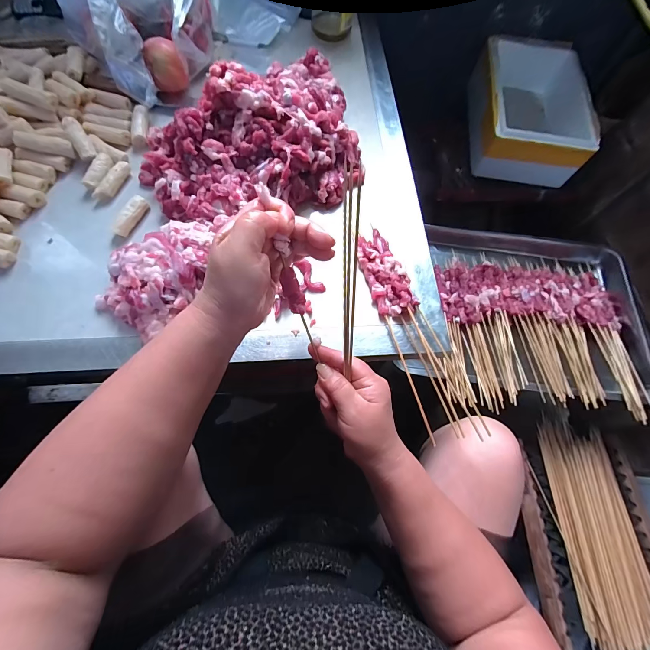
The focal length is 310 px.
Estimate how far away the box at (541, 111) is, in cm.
76.7
